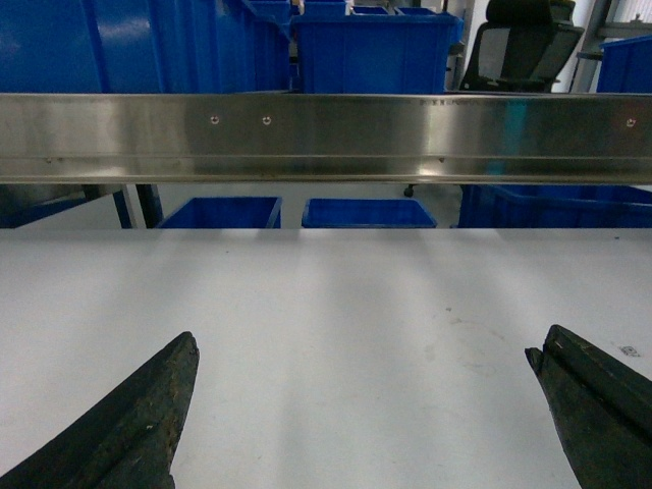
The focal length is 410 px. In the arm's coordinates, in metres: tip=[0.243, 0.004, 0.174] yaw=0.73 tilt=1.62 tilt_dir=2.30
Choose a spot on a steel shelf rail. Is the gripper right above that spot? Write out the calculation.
Steel shelf rail: at (248, 137)
Going straight down, the gripper lands: below the image
Gap right in the image ≈ -0.104 m
Gap up in the image ≈ 0.386 m
Image right, in the arm's axes = (cos(yaw), sin(yaw)) = (cos(0.73), sin(0.73)) = (0.745, 0.667)
Image up, in the arm's axes = (-sin(yaw), cos(yaw)) = (-0.667, 0.745)
Move = gap right * image right + gap up * image up = -0.104 * (0.745, 0.667) + 0.386 * (-0.667, 0.745) = (-0.335, 0.218) m
Goal = tip + move = (0.243, 0.004) + (-0.335, 0.218) = (-0.092, 0.222) m
Distance to move = sqrt((-0.335)^2 + 0.218^2) = 0.400 m
Lined up (within 0.02 m)? 0.400 >= 0.02, so no
